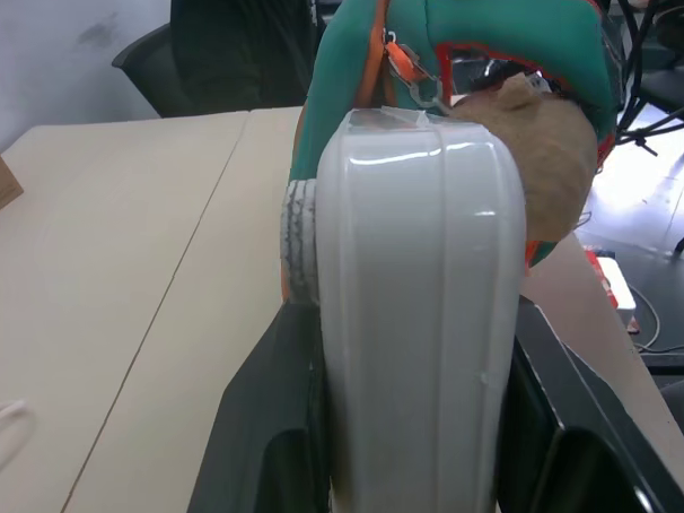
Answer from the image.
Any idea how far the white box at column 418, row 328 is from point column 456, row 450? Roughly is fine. 2 centimetres
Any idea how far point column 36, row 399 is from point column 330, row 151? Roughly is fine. 40 centimetres
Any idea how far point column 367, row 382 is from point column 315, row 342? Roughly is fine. 1 centimetre
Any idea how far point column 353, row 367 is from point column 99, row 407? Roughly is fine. 35 centimetres
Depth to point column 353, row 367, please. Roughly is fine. 6 centimetres
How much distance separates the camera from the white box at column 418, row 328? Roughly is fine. 6 centimetres
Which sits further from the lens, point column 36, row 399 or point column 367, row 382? Point column 36, row 399
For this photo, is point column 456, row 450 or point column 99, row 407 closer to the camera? Point column 456, row 450
